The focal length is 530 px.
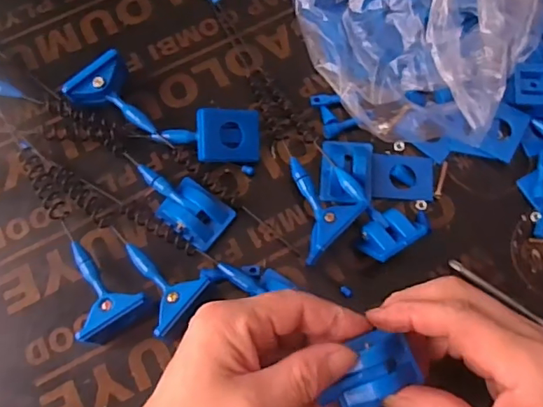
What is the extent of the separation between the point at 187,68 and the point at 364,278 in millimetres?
201

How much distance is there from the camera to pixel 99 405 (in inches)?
12.49

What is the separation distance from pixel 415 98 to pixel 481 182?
0.243 feet

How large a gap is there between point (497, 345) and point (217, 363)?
12.6cm

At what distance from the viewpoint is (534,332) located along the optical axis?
9.82 inches

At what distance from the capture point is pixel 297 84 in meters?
0.389

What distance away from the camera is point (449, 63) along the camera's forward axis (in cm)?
34.5

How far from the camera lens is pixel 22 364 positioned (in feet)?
1.070

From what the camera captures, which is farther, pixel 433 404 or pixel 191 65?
pixel 191 65

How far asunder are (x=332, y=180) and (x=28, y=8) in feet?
0.910

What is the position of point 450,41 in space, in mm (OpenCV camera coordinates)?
(119, -107, 350)

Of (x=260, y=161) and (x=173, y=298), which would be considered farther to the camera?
(x=260, y=161)

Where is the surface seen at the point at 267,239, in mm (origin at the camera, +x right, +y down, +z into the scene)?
(-3, 24, 352)

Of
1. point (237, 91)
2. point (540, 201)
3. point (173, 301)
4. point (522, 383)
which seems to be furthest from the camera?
point (237, 91)

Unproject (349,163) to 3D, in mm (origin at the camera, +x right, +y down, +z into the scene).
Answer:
(52, -26, 354)

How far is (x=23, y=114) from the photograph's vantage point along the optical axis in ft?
1.246

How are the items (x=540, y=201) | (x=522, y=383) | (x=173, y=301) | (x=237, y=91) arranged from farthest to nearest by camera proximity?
(x=237, y=91)
(x=540, y=201)
(x=173, y=301)
(x=522, y=383)

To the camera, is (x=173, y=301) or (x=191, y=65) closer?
(x=173, y=301)

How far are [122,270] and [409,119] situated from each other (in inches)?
8.53

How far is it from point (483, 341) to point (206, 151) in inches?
7.91

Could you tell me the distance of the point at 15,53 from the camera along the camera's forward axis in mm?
400

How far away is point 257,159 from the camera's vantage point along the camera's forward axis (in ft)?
1.195

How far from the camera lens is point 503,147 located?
0.365 meters
